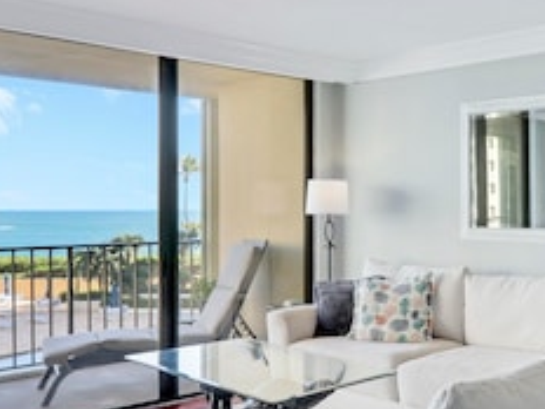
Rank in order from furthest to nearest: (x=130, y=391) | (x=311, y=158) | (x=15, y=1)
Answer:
(x=311, y=158), (x=130, y=391), (x=15, y=1)

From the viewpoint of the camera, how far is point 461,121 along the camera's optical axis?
16.3 ft

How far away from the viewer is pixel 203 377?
326cm

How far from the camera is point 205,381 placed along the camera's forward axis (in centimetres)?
318

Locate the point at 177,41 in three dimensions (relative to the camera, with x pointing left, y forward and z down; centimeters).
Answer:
(56, 486, -100)

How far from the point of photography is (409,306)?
4.46 meters

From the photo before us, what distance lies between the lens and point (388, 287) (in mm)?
4549

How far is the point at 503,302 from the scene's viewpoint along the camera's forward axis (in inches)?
169

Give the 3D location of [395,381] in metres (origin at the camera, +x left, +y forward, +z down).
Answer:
(-0.67, 4.01, 0.95)

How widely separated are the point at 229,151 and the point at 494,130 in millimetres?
1874

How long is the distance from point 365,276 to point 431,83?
1411 millimetres

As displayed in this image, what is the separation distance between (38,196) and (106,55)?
0.96 meters

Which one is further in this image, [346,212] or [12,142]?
[346,212]

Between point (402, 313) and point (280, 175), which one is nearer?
point (402, 313)

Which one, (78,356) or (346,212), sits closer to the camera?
(78,356)

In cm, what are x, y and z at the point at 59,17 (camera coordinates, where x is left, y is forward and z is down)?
(113, 437, -101)

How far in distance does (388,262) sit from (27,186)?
93.6 inches

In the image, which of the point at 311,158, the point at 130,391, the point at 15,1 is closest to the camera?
the point at 15,1

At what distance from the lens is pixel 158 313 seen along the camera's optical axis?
4936mm

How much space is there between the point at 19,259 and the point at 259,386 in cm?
224

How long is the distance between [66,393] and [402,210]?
8.16ft

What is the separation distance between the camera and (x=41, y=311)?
510 cm

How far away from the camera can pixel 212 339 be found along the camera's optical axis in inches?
193
